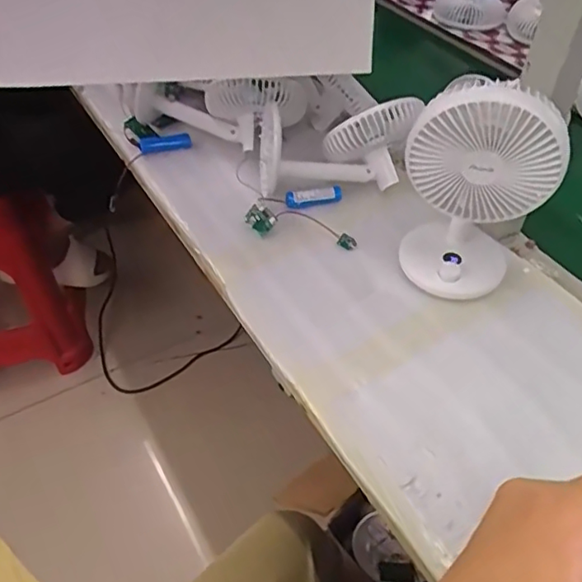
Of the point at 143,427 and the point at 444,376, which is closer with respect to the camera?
the point at 444,376

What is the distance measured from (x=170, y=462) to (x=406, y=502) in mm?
1219

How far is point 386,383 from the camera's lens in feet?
1.73

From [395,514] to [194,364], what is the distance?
113.9 centimetres

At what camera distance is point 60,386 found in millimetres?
1492

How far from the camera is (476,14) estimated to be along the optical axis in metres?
1.07

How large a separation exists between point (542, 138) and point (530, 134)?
10 millimetres

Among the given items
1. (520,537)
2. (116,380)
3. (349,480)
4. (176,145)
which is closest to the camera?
(520,537)

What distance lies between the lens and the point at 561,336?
57.6 cm

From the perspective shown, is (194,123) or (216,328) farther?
(216,328)

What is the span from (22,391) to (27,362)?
0.09m

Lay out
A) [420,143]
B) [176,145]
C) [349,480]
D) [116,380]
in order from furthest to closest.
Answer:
[116,380] > [349,480] > [176,145] > [420,143]

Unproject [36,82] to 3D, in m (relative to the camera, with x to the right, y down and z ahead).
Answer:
(-0.247, -0.203, 0.569)

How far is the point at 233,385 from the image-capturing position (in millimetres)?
1555

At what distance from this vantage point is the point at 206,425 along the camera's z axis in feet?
5.13

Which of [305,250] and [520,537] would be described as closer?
[520,537]

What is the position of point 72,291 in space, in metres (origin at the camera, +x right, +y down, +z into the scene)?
(-0.585, 0.001, 1.570)

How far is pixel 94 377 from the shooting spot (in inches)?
59.73

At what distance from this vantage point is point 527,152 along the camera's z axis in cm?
46.7

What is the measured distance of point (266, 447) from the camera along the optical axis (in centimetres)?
157.8

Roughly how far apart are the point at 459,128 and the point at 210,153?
0.41 meters

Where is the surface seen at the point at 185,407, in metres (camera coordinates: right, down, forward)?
(-0.280, 0.308, 1.544)

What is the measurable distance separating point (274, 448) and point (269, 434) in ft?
0.13
